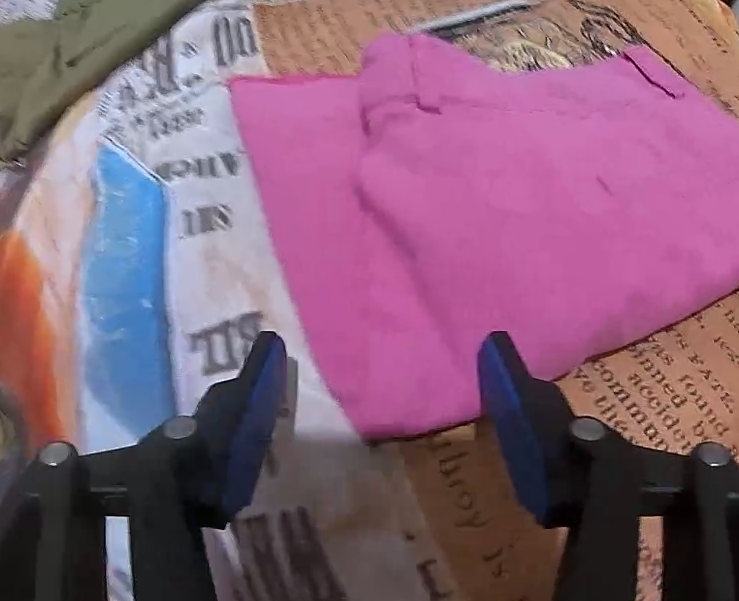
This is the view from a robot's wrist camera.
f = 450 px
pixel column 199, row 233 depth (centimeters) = 16.9
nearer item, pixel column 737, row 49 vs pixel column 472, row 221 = pixel column 472, row 221
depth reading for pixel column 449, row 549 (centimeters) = 11.0
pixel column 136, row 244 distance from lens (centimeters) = 17.0
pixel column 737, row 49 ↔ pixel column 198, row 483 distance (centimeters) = 50.6
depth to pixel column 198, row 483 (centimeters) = 7.3
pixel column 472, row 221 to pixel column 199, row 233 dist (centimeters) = 10.5
